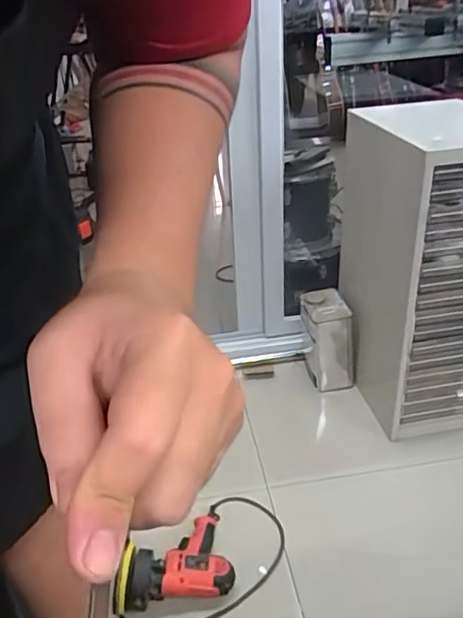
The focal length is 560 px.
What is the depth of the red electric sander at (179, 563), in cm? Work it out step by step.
Endpoints: (112, 595), (235, 572)
True span ~ 23.6 cm
Span in pixels = sqrt((235 - 112)**2 + (595 - 572)**2) = 125 px
Distance from the camera = focal length * true span / span in pixels = 560 * 23.6 / 125 = 105.7 cm
